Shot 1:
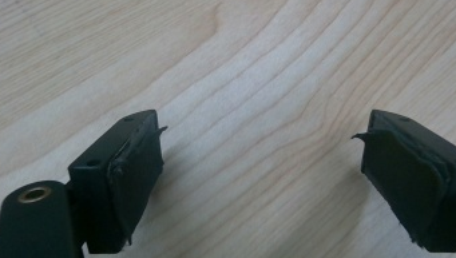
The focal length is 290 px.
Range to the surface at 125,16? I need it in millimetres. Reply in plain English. That's 136 millimeters.
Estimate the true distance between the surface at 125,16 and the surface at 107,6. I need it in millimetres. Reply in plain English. Close to 11 millimeters.
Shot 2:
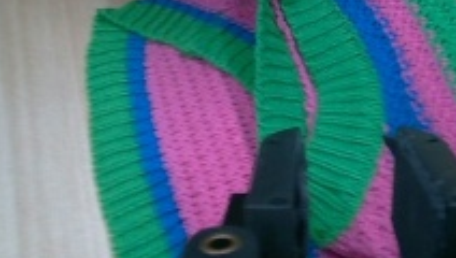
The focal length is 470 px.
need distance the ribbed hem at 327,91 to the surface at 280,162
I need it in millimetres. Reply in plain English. About 84 millimeters, straight-line.
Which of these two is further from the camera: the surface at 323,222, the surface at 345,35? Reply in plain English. The surface at 345,35, it's more distant.
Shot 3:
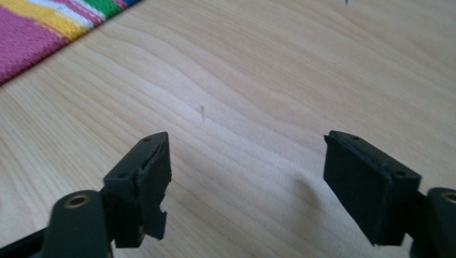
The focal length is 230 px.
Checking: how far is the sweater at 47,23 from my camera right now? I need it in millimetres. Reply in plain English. Roughly 162 millimeters from the viewpoint.
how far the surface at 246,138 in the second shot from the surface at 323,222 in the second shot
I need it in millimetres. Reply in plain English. ~50 millimeters
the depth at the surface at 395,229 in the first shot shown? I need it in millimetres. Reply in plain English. The surface at 395,229 in the first shot shown sits about 99 millimeters away.
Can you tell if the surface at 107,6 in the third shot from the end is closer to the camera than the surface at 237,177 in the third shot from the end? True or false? false
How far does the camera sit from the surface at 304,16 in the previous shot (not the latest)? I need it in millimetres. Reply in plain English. I'd say 185 millimeters.
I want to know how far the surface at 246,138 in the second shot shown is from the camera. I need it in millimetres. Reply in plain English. I'd say 166 millimeters.
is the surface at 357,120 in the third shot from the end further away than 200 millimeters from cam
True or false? false
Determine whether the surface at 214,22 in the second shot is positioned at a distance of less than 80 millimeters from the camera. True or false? false
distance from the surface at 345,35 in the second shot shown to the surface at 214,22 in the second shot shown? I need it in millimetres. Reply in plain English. ~55 millimeters
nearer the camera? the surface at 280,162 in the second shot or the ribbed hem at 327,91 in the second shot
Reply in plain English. Closer: the surface at 280,162 in the second shot
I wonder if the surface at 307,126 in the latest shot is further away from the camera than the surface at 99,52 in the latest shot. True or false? false
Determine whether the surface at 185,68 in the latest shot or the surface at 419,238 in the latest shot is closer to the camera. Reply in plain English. The surface at 419,238 in the latest shot.
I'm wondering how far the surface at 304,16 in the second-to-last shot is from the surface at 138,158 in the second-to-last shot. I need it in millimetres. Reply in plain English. About 83 millimeters, straight-line.
